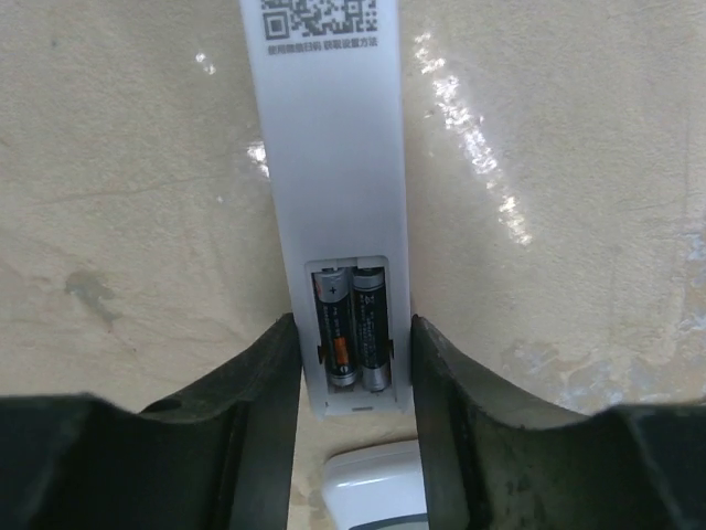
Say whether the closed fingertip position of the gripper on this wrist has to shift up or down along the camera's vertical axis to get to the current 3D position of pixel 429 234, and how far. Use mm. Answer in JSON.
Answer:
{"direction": "up", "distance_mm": 30}

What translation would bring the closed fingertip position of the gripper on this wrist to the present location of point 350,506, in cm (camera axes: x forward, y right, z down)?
(2.5, -0.3, 7.7)

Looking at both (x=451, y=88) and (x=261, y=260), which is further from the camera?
(x=261, y=260)

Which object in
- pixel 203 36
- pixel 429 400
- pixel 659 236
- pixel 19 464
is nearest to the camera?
pixel 19 464

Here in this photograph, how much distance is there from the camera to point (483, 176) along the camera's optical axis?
0.434 ft

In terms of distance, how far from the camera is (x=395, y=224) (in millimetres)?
114

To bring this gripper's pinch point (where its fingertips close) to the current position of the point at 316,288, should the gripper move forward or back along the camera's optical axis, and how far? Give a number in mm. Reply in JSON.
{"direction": "back", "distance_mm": 26}

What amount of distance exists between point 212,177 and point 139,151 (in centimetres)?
2.2

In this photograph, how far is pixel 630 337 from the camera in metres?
0.16

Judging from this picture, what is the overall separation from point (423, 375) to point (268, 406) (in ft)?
0.13

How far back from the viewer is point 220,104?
12.3 centimetres

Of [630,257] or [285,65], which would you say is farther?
[630,257]

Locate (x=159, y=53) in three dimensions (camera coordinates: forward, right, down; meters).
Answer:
(0.117, -0.055, -0.059)

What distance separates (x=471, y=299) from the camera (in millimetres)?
151

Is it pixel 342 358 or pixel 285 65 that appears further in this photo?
pixel 342 358

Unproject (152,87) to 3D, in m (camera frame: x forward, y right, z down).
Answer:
(0.121, -0.059, -0.052)

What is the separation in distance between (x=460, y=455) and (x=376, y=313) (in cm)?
6.3

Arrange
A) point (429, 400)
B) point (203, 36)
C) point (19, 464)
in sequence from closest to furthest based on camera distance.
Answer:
point (19, 464) < point (429, 400) < point (203, 36)

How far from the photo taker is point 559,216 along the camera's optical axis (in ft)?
0.45

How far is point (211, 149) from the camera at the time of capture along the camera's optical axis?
12.8cm

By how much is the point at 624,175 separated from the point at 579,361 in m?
0.07

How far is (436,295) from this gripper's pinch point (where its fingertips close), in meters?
0.03

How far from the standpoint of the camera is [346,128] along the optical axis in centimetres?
10.3

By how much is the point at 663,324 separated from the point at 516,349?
53mm

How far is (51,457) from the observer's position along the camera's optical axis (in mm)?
31

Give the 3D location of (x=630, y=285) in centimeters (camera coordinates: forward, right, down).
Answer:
(14.9, 9.3, 0.5)

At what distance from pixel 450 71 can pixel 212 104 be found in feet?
0.22
